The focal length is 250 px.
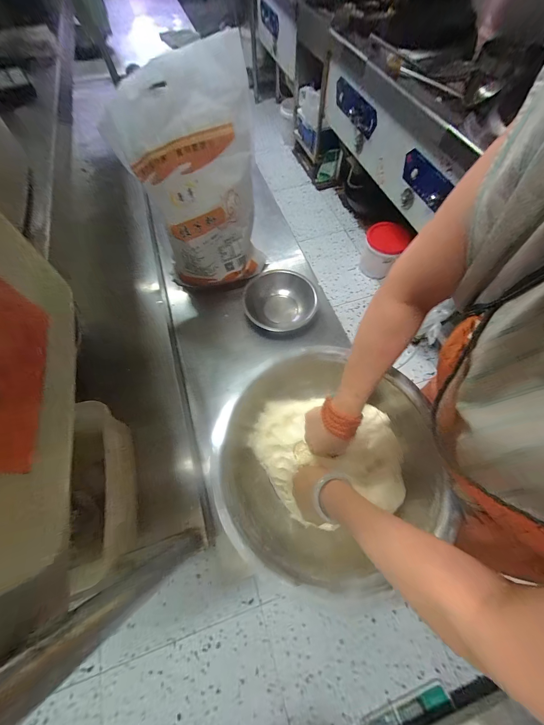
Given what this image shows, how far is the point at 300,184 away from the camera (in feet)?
7.13

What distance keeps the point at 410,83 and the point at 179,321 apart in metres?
1.45

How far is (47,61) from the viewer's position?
479 mm

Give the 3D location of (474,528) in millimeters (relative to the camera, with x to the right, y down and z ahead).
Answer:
(290, 238, 357)

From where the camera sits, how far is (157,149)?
439mm

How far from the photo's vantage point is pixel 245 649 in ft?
3.06

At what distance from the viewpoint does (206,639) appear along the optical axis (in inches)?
37.18

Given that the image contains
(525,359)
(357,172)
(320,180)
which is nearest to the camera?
(525,359)

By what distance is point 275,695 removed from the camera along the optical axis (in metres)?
0.88

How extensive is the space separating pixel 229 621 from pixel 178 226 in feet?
4.48

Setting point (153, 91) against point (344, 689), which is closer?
point (153, 91)

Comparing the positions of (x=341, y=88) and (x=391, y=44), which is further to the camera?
(x=341, y=88)

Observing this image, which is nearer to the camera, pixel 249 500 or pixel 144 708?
pixel 249 500

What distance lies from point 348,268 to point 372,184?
52.2 centimetres

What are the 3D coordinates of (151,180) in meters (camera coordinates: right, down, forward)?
(-0.226, -0.342, 0.468)

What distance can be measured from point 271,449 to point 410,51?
198.2 cm

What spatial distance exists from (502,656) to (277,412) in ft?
1.24

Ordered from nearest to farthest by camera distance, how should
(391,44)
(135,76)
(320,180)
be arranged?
(135,76)
(391,44)
(320,180)

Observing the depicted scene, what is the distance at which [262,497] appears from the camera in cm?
46.4

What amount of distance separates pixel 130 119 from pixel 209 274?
302 millimetres

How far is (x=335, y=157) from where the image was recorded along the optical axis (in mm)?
1988

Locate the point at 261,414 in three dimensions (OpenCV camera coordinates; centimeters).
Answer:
(-2.1, 10.5, 50.7)

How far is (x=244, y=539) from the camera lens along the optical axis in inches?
14.35
